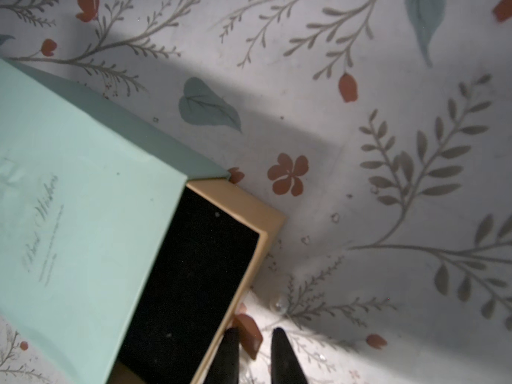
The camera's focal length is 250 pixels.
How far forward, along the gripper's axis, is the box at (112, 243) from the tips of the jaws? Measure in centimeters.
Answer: 1.0 cm ahead.
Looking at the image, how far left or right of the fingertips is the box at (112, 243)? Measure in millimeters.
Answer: 52 mm left, more or less.
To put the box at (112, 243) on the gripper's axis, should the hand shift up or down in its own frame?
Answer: Move the gripper up.
